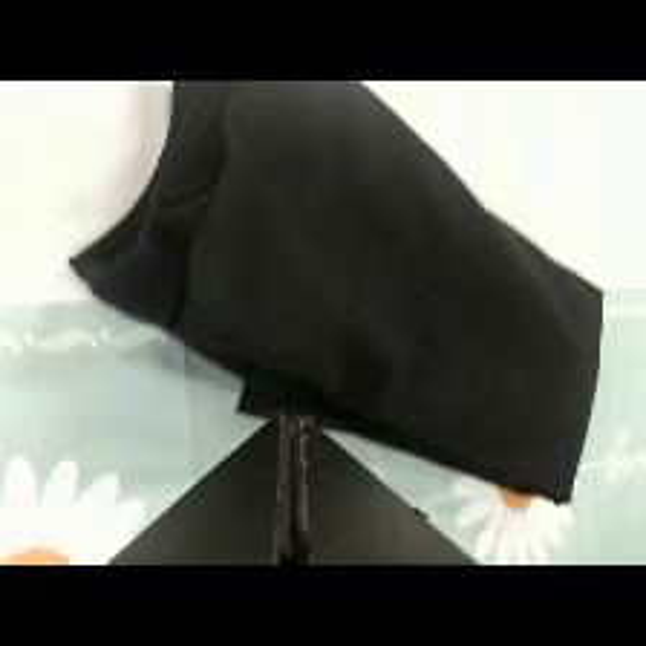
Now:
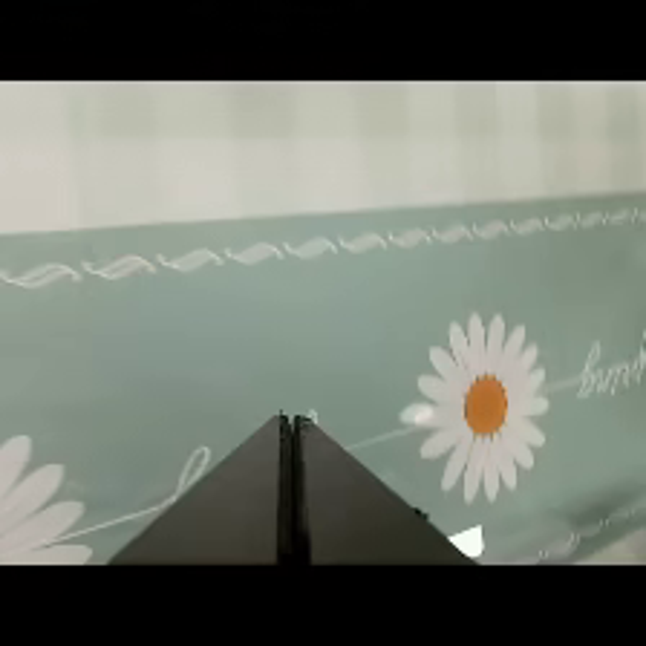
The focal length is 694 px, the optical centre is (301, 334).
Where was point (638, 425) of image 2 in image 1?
out of view
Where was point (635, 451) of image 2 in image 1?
out of view
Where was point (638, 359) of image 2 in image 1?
out of view
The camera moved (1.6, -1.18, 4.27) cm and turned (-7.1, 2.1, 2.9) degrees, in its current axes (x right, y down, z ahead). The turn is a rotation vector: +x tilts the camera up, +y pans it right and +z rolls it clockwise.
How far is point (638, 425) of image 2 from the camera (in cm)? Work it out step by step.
In image 1: out of view, so can't triangulate
Depth ≈ 52.7 cm
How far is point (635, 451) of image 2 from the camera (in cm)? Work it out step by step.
In image 1: out of view, so can't triangulate
Depth ≈ 52.5 cm
